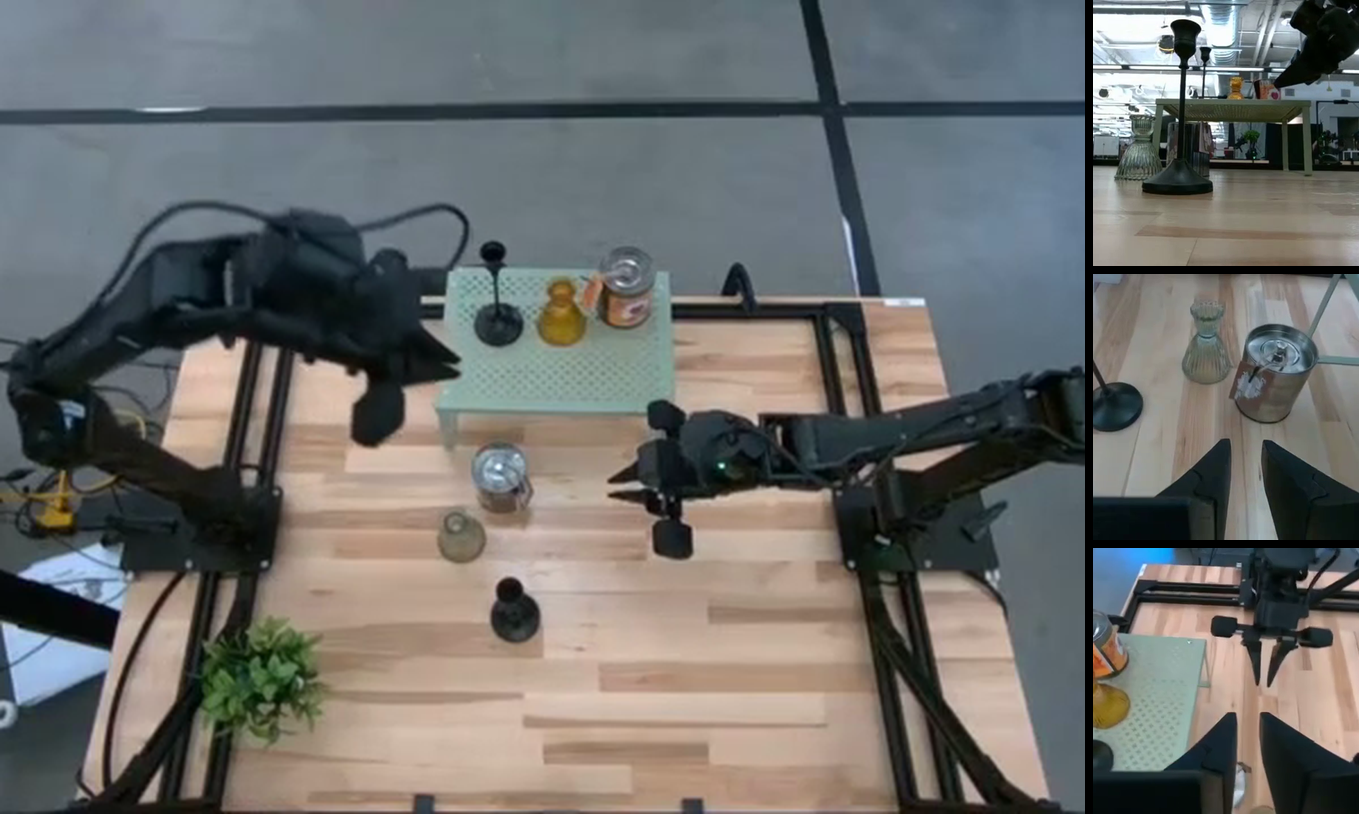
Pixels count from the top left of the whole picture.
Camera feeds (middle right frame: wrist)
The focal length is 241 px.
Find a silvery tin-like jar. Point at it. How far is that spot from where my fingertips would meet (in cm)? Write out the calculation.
Where the fingertips would meet: pixel (1248, 449), depth ≈ 10.9 cm
Silvery tin-like jar: pixel (1274, 371), depth ≈ 22.5 cm
Ahead = object depth - fingertip depth = 22.5 - 10.9 = 11.6 cm
Right of the fingertips ≈ 3.6 cm
Down from the fingertips ≈ -5.3 cm
Distance = √(ahead² + right² + down²) = √(11.6² + 3.6² + (-5.3)²) = 13.3 cm
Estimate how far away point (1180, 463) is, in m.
0.259
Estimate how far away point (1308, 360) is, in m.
0.246
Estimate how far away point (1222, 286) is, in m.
0.473
